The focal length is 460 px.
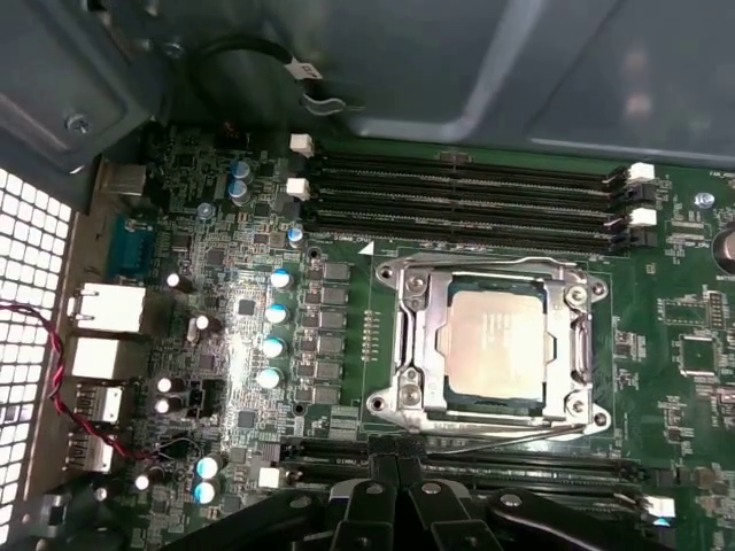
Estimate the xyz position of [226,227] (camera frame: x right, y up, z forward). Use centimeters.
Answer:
(-6.2, 2.4, 20.1)

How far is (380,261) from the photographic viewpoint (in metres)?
0.200

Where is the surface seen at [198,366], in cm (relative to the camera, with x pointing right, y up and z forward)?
(-7.1, -3.6, 18.9)

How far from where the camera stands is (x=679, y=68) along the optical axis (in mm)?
152

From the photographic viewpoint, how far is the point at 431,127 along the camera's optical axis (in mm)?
207

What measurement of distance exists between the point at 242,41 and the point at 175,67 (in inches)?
1.22

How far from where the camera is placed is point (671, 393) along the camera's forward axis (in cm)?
19.4

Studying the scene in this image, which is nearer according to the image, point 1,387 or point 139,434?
point 1,387

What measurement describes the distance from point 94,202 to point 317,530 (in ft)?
0.474

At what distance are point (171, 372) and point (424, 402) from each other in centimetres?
10.5

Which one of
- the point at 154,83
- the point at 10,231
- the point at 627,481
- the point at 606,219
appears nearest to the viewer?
the point at 10,231

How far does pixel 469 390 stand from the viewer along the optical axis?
7.22 inches

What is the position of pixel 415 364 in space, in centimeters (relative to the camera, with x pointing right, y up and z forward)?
(2.0, -3.4, 18.7)

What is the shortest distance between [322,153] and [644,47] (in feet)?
0.404

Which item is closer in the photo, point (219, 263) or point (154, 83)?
point (154, 83)

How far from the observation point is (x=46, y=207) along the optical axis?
14.8cm

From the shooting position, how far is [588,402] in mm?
186

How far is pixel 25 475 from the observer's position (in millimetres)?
147

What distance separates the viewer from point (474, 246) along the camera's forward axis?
0.664ft

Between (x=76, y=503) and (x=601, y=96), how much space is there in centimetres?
25.0

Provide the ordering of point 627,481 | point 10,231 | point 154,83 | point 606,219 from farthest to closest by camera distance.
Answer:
1. point 606,219
2. point 627,481
3. point 154,83
4. point 10,231

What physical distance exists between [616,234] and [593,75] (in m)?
0.073
